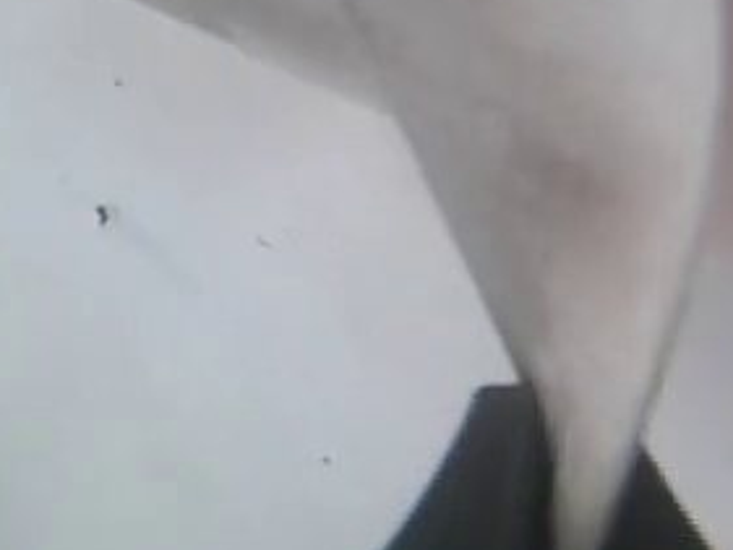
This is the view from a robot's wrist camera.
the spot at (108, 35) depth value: 240 millimetres
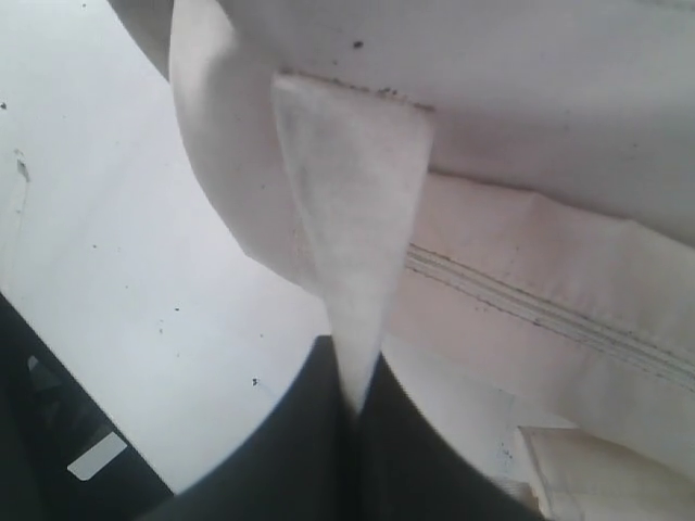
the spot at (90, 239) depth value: 329 millimetres
